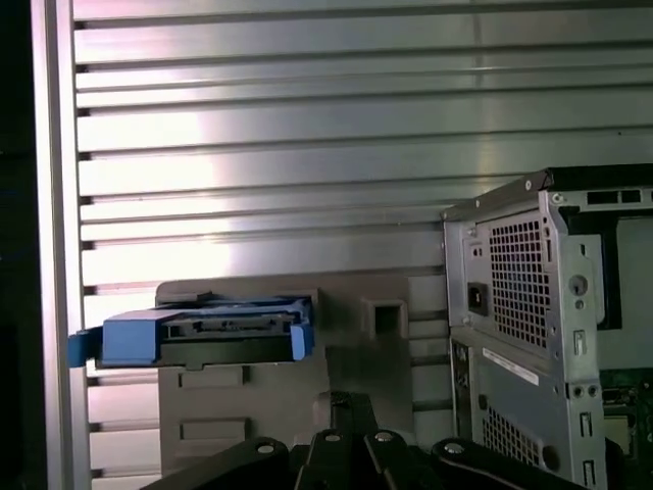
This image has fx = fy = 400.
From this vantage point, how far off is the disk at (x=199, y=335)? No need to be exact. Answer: It's about 20 cm away.
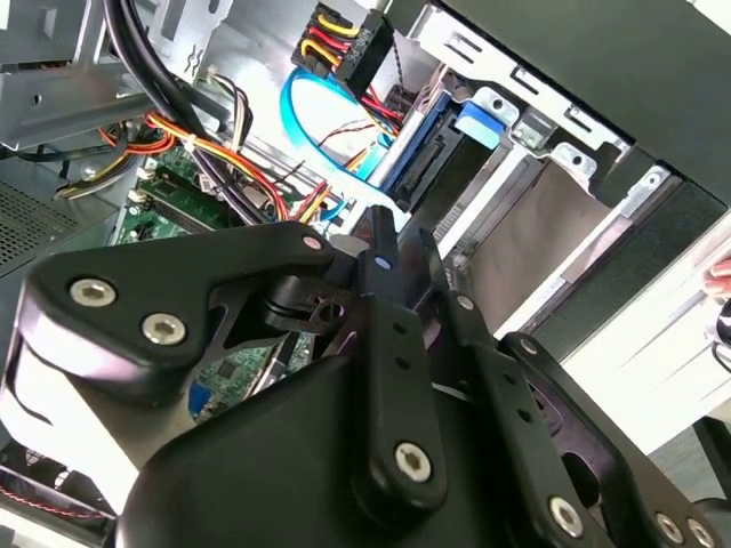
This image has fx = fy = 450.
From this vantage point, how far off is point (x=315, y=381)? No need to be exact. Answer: It's about 8 cm away.
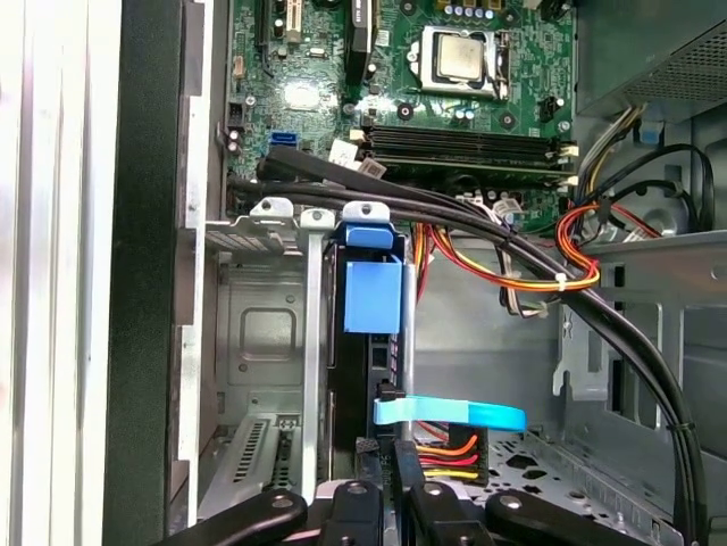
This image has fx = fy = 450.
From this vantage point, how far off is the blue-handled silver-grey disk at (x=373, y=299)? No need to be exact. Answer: It's about 16 cm away.
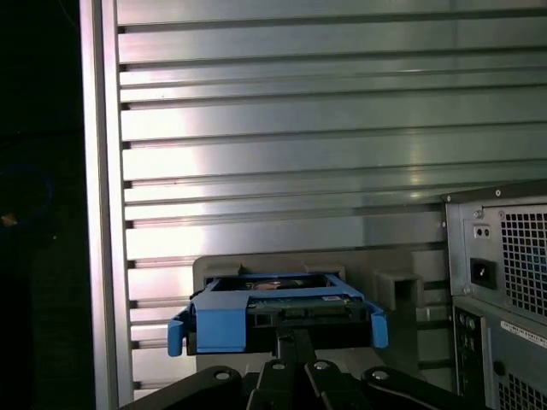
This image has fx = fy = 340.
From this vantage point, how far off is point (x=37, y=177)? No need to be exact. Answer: It's about 112 cm away.
